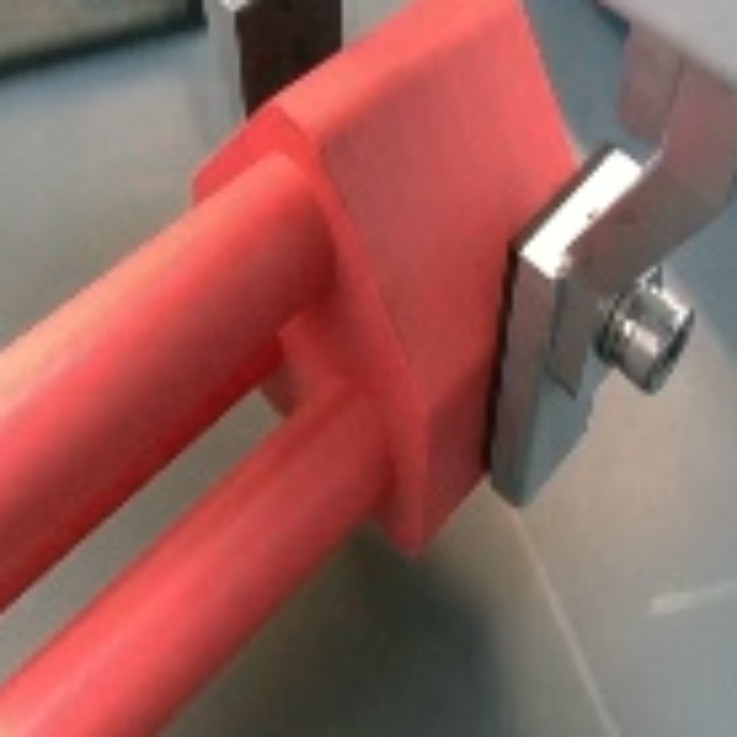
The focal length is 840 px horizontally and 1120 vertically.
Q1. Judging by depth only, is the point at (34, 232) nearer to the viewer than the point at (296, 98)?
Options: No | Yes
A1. No

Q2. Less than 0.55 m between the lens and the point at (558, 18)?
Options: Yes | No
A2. Yes

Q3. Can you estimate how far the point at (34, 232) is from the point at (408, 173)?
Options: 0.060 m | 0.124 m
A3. 0.124 m

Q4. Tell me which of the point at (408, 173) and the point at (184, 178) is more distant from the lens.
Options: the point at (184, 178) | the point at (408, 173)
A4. the point at (184, 178)

